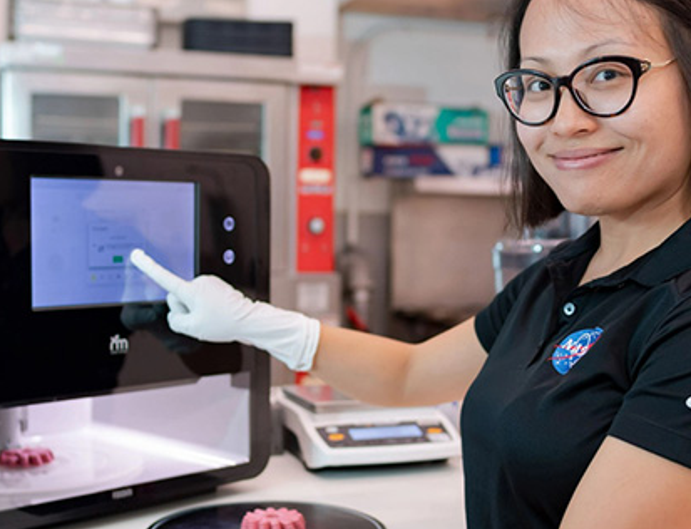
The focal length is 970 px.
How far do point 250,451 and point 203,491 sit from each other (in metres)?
0.09

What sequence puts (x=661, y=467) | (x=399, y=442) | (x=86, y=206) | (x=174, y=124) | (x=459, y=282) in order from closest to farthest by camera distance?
(x=661, y=467) < (x=86, y=206) < (x=399, y=442) < (x=174, y=124) < (x=459, y=282)

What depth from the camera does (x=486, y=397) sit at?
3.47 feet

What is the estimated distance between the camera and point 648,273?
0.99 metres

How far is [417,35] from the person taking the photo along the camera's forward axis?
435 centimetres

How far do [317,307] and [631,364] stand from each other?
274cm

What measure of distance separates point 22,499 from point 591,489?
2.27 feet

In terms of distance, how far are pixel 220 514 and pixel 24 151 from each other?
51 cm

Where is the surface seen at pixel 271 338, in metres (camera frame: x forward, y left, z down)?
(1.34, 0.10, 0.10)

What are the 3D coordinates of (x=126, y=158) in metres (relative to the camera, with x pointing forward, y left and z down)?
(1.21, 0.27, -0.13)

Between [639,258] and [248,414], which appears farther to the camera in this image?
[248,414]

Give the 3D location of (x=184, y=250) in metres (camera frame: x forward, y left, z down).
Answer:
(1.30, 0.21, -0.02)

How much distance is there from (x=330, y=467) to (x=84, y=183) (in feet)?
1.86

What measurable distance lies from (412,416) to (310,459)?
196mm

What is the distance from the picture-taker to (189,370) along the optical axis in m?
1.30

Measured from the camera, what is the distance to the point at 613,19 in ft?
3.26

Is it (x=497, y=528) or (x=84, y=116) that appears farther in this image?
(x=84, y=116)

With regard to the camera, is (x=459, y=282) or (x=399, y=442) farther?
(x=459, y=282)

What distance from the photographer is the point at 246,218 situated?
4.43 ft

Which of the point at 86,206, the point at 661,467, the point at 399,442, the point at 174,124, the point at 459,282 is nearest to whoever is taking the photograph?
the point at 661,467

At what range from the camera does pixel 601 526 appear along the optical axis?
2.81 ft

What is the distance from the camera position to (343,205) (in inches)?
167
